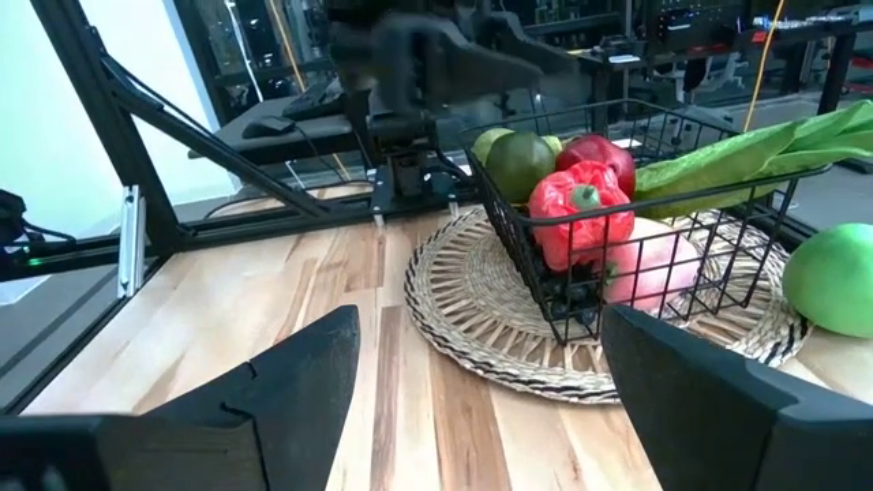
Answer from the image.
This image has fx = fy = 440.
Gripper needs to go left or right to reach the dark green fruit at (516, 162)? The dark green fruit at (516, 162)? right.
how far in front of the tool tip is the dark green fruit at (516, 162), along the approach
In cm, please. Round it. Something like 29 cm.
